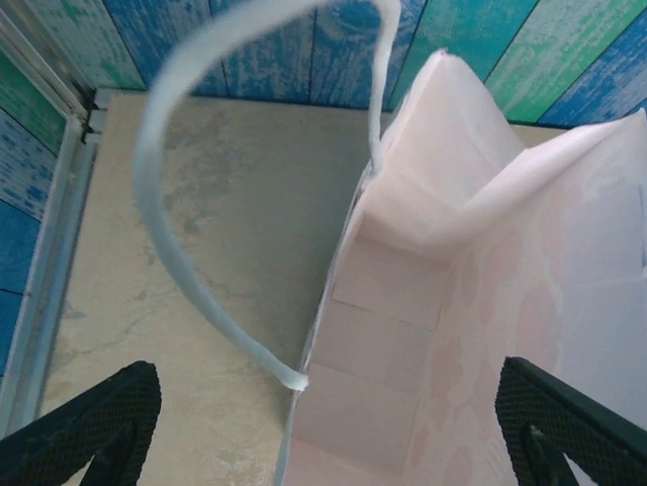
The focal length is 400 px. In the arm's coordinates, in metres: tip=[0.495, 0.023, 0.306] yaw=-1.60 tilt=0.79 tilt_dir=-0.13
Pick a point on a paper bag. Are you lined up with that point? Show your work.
Paper bag: pixel (488, 288)
Where the gripper would land if lowered straight down: (299, 374)
Offset right in the image: about 0.134 m
Offset up in the image: about 0.059 m
Image right, in the arm's axes = (cos(yaw), sin(yaw)) = (cos(-1.60), sin(-1.60)) = (-0.029, -1.000)
Image up, in the arm's axes = (-sin(yaw), cos(yaw)) = (1.000, -0.029)
Move = offset right * image right + offset up * image up = 0.134 * (-0.029, -1.000) + 0.059 * (1.000, -0.029) = (0.055, -0.136) m
Goal = tip + move = (0.495, 0.023) + (0.055, -0.136) = (0.550, -0.113) m
Distance to move = sqrt(0.055^2 + (-0.136)^2) = 0.147 m
Lined up (within 0.02 m)? 0.147 >= 0.02, so no
